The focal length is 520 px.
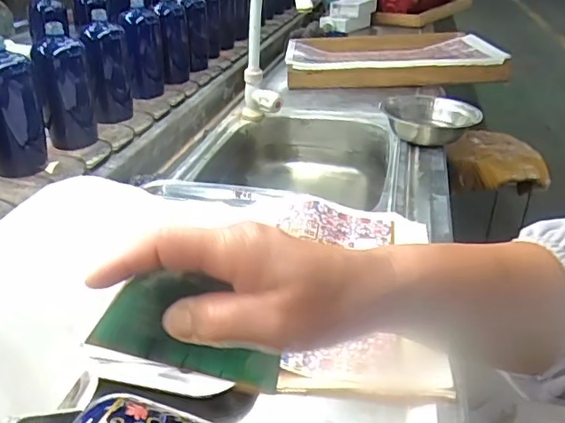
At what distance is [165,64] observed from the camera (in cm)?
118.3

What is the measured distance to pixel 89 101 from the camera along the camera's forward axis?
89.8cm

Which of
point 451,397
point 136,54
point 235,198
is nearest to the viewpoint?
point 451,397

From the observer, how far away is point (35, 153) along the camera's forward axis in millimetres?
791

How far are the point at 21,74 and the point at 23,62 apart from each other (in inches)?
0.69

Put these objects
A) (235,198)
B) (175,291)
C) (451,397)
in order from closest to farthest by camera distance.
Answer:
(175,291)
(451,397)
(235,198)

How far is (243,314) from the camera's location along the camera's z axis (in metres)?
0.232

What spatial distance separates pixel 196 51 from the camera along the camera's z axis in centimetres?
132.4

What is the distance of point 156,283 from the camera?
0.248 metres

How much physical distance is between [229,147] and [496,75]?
66.6 centimetres

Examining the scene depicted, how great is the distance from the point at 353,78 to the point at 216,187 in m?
0.625

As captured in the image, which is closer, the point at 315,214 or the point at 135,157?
the point at 315,214

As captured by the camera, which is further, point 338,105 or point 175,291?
point 338,105

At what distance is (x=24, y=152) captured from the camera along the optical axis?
774 mm

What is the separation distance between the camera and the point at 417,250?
283 millimetres

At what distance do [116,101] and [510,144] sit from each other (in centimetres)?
122.4

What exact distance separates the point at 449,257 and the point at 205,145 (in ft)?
2.270

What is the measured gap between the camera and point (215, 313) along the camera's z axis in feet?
0.776

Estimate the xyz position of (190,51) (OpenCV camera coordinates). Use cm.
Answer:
(-22.9, -39.7, 129.1)

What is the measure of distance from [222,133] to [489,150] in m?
0.957

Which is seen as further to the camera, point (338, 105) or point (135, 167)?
point (338, 105)

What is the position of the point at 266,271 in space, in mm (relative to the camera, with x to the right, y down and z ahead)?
(-7, 26, 229)

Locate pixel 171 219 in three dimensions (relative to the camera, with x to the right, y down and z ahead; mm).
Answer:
(-154, 10, 725)
